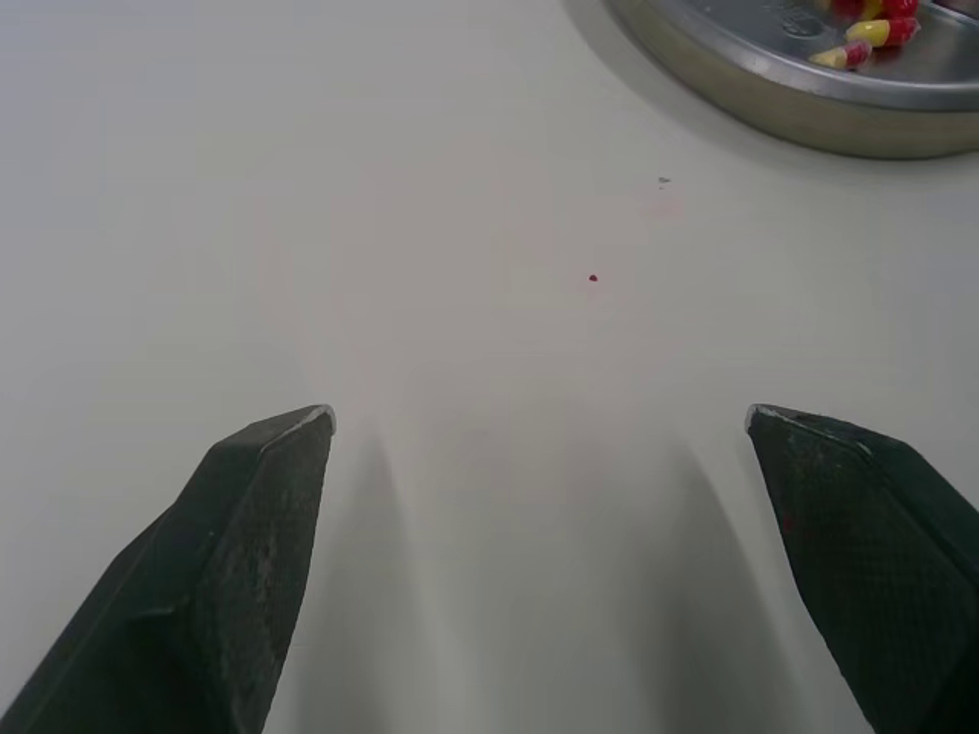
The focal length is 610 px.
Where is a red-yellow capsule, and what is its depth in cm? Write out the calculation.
Position in the image: (895, 31)
Endpoints: (846, 37), (918, 30)
Span in the image = √((918 − 846)² + (37 − 30)²) = 72 px
True span ≈ 2.3 cm
Depth = focal length × true span / span in the image = 610 × 2.3 / 72 = 19.5 cm
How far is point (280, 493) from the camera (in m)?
0.08
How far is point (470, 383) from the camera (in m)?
0.12
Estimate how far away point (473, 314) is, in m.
0.13
